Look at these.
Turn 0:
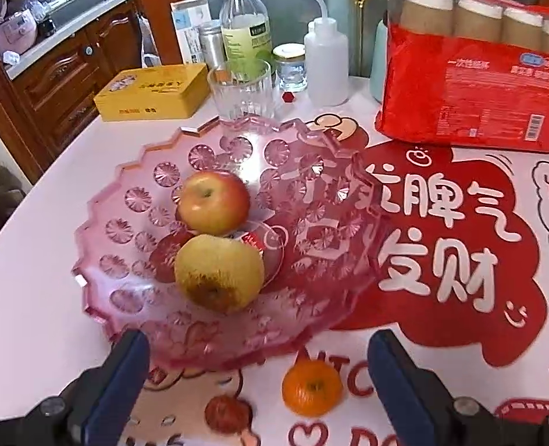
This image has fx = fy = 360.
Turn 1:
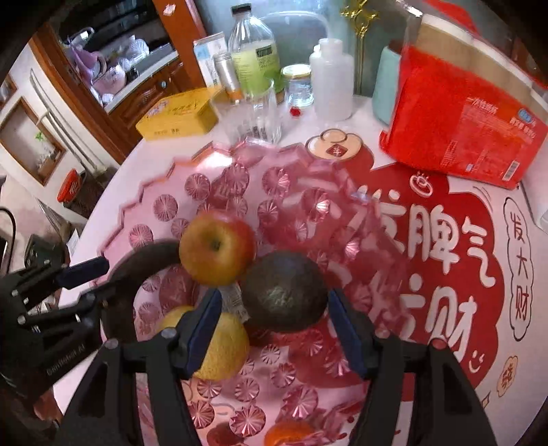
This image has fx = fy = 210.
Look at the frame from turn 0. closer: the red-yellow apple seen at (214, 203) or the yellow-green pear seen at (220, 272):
the yellow-green pear
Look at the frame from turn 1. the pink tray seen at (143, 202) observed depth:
19.4 cm
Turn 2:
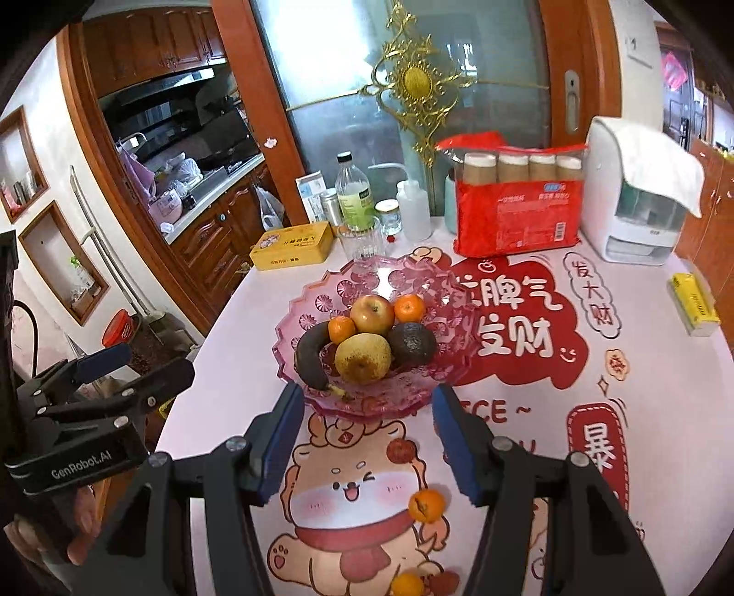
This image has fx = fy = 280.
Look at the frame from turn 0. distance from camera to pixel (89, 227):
30.5 cm
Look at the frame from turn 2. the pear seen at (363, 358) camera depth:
33.6 cm
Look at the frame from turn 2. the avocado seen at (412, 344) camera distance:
34.6 cm
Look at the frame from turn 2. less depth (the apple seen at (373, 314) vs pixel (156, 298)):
the apple seen at (373, 314)
